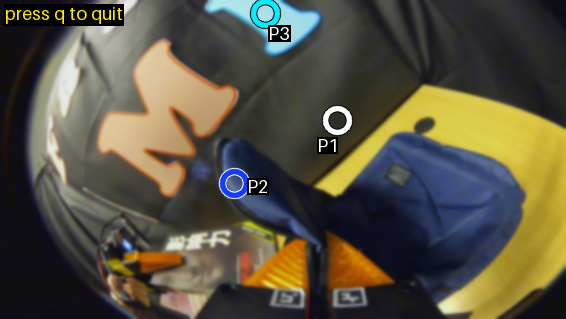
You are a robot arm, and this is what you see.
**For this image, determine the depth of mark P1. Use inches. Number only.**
18.0

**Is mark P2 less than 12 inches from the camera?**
yes

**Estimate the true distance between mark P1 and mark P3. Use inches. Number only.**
14.2

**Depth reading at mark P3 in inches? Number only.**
12.8

